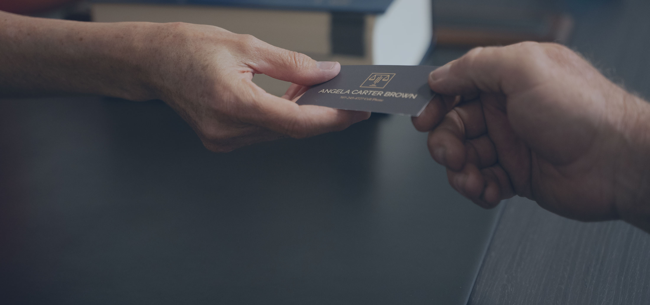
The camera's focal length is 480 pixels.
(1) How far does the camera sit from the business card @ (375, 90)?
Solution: 0.283 metres
